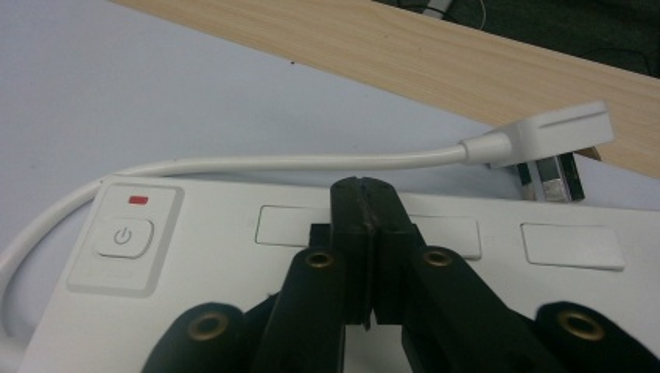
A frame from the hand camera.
The straight-line distance between the white plug at 545,135 and the spot at pixel 558,20 is 141.2 centimeters.
Relative to the camera, the spot at pixel 246,274 sits at a depth of 10.7 centimeters.
In camera coordinates, the power button at 123,237 has a depth of 11.1 centimeters.
The camera sees the white plug at 545,135 at a depth of 11.9 centimeters.
